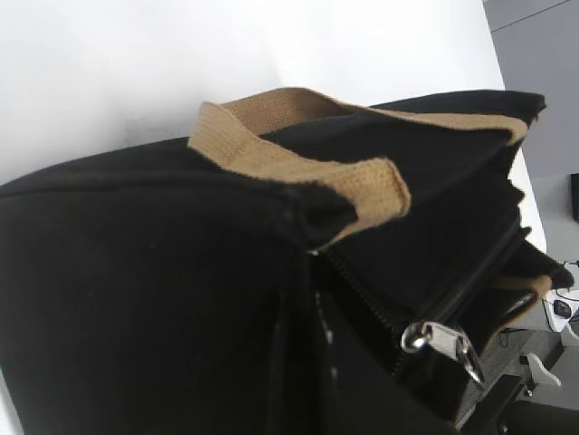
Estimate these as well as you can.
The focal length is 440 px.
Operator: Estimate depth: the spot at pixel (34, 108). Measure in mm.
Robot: 270 mm
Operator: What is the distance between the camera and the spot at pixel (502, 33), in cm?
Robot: 114.0 cm
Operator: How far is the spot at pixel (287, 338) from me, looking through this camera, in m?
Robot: 0.091 m
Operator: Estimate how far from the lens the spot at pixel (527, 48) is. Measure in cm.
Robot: 112.4 cm
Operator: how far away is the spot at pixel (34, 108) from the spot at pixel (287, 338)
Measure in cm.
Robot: 25.1 cm
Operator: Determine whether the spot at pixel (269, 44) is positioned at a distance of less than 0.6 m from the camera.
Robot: yes
